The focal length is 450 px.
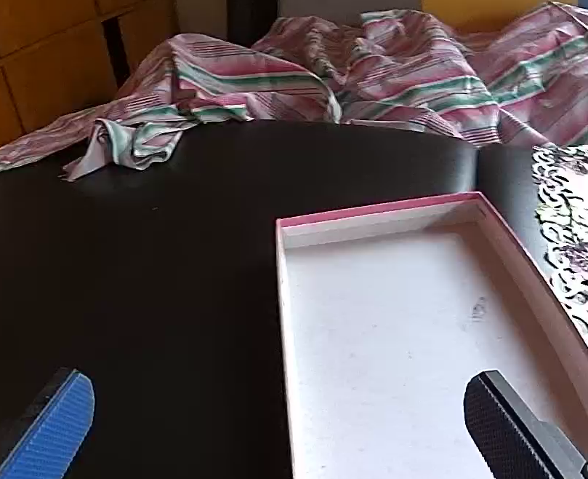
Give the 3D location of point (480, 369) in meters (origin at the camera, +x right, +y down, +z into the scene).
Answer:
(0.124, 0.085, 0.270)

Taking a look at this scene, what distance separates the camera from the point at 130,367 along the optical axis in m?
0.31

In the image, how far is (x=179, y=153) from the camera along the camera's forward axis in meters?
0.60

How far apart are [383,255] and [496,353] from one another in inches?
5.17

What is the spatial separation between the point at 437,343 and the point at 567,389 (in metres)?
0.10

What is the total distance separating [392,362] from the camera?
0.939ft

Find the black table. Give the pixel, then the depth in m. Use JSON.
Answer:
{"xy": [107, 283], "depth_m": 0.395}

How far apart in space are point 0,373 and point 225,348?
0.668 feet

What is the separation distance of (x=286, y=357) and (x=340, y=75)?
0.65 meters

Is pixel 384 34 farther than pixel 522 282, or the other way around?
pixel 384 34

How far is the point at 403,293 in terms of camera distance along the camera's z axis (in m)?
0.34

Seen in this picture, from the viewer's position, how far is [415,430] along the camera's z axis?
0.799ft

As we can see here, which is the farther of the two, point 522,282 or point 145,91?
point 145,91

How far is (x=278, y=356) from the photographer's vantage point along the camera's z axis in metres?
0.31

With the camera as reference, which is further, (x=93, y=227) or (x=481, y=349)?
(x=93, y=227)

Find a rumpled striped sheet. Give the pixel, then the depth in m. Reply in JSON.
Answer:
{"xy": [427, 80], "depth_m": 0.702}

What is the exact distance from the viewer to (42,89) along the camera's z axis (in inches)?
37.21

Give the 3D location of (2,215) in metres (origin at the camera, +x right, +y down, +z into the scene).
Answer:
(-0.411, -0.035, 0.537)

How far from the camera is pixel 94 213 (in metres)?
0.50
